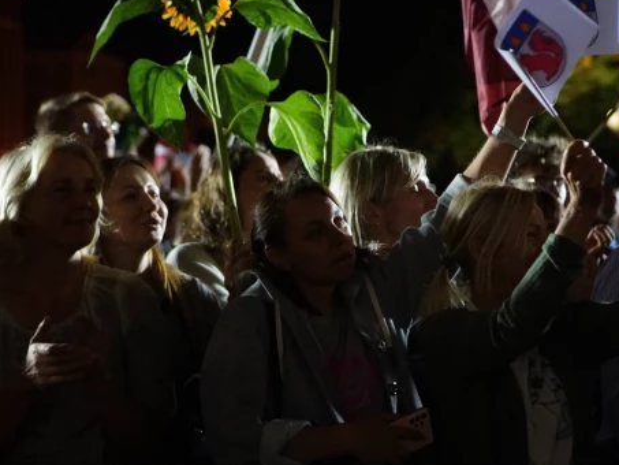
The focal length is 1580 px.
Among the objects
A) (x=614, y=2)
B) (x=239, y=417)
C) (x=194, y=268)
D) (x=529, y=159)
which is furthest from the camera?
(x=529, y=159)

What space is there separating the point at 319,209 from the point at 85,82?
38.4 metres

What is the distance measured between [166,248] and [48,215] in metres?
3.47

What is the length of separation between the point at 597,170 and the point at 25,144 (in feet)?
6.10

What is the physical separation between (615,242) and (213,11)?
11.5 ft

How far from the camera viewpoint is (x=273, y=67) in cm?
670

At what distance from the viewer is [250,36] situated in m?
24.3

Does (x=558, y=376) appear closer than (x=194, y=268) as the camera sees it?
Yes

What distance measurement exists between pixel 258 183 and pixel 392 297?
2016 mm

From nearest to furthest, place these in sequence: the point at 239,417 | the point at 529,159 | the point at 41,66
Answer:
the point at 239,417 → the point at 529,159 → the point at 41,66

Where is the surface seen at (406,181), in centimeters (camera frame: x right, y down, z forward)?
(37, -19, 596)

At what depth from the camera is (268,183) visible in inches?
262

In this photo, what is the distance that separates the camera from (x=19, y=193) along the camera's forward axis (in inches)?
190

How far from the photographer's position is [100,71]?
1628 inches

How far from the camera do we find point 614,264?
476cm

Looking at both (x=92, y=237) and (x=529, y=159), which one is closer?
(x=92, y=237)

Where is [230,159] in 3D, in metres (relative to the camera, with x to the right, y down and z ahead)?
(-0.34, -0.32, 6.82)

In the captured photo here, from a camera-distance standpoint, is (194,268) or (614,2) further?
(194,268)

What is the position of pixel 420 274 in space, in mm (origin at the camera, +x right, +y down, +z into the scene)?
(334, 126, 4750)

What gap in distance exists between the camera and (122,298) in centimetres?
478

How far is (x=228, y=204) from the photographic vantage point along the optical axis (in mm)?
6214

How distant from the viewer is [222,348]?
4357mm

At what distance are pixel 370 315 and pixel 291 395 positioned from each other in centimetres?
40
